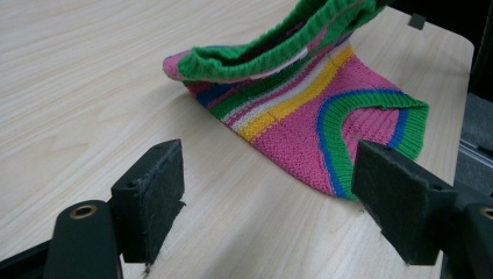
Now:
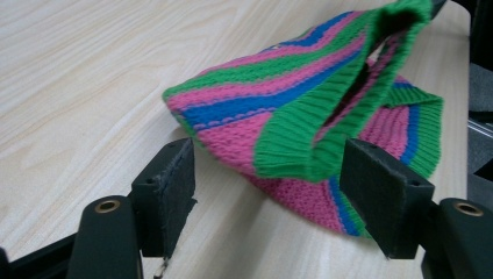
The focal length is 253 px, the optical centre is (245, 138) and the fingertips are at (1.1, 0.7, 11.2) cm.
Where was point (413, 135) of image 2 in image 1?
[400, 130]
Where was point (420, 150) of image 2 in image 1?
[405, 140]
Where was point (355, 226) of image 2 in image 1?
[343, 189]
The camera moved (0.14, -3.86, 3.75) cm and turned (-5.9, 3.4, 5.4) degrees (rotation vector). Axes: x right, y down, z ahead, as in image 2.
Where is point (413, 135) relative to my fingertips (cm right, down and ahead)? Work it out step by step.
Match in image 1: (400, 130)
Lens distortion: small
With the camera's turn undone = (400, 130) rotated by (5.9, -3.4, -5.4) degrees = (379, 91)
Parallax in y = 91 − 135 = -44 px
Pixels from centre = 91 − 138 = -47 px
Depth = (focal length × move down − pixels from centre × move ahead) / parallax = (253 × (-3.86) − (-47) × 3.75) / (-44) = (-976.58 − (-176.25)) / (-44) = -800.33 / (-44) = 18.2 cm
Right of the camera = (x − centre x) × depth / focal length = (413 − 245) × 18.2 / 253 = 12.1 cm
Down from the camera = (y − centre y) × depth / focal length = (135 − 138) × 18.2 / 253 = -0.2 cm
From the fingertips = (right, down, depth) − fingertips = (12.1, -0.2, 18.2) − (1.1, 0.7, 11.2) = (11.0, -0.9, 7.0) cm
Between the fingers? no
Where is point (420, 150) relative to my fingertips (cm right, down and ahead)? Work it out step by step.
Match in image 1: (405, 140)
Lens distortion: small
With the camera's turn undone = (405, 140) rotated by (5.9, -3.4, -5.4) degrees = (384, 100)
Parallax in y = 100 − 150 = -50 px
Pixels from centre = 100 − 138 = -38 px
Depth = (focal length × move down − pixels from centre × move ahead) / parallax = (253 × (-3.86) − (-38) × 3.75) / (-50) = (-976.58 − (-142.5)) / (-50) = -834.08 / (-50) = 16.7 cm
Right of the camera = (x − centre x) × depth / focal length = (420 − 245) × 16.7 / 253 = 11.6 cm
Down from the camera = (y − centre y) × depth / focal length = (150 − 138) × 16.7 / 253 = 0.8 cm
From the fingertips = (right, down, depth) − fingertips = (11.6, 0.8, 16.7) − (1.1, 0.7, 11.2) = (10.5, 0.1, 5.5) cm
Between the fingers? no
